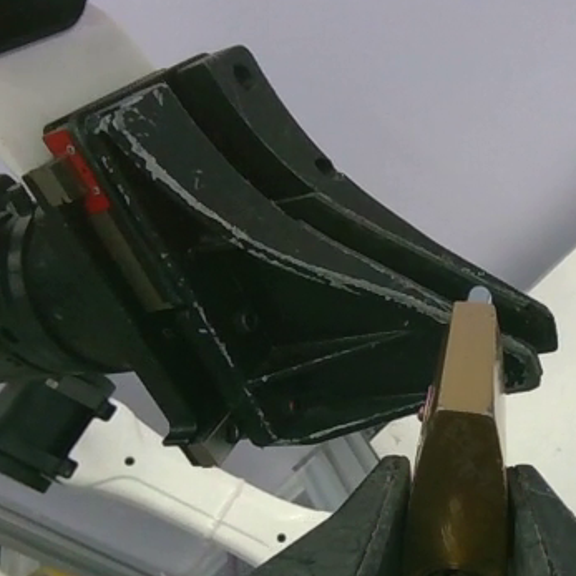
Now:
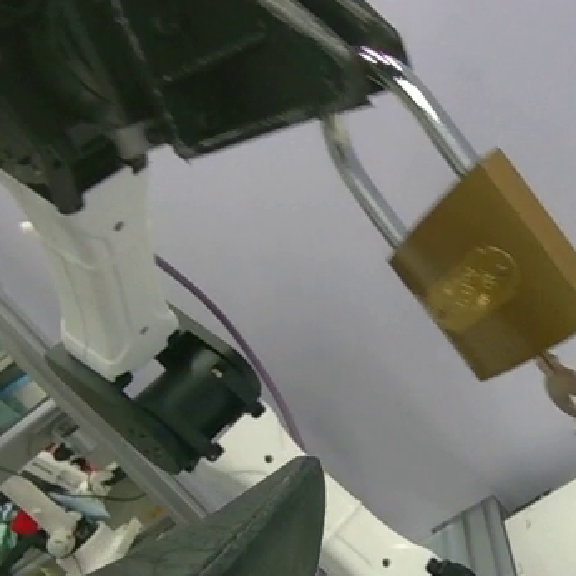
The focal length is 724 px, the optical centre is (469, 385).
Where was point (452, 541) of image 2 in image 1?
[319, 475]
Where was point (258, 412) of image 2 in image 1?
[108, 414]
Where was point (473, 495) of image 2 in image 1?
hidden
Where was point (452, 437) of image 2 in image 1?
hidden
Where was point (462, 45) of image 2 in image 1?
out of view
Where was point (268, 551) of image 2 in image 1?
on the gripper
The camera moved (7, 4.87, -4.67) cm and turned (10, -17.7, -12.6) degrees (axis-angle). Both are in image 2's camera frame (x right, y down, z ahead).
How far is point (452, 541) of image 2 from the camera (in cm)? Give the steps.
Match in image 1: (319, 475)
Lens distortion: small
Corrected for the turn = (319, 475) rotated by (-10, 17.7, 12.6) degrees = (512, 593)
Shift in x = 512 - 452 = 60 px
Pixels from centre = 512 - 469 = 43 px
Depth = (focal length * move right - pixels from centre * move ahead) / shift = (724 * 7 - 43 * (-4.67)) / 60 = (5068 - (-200.81)) / 60 = 5268.81 / 60 = 87.8 cm
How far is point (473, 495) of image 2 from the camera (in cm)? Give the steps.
Match in image 1: hidden, so can't triangulate
Estimated depth ≈ 89.1 cm
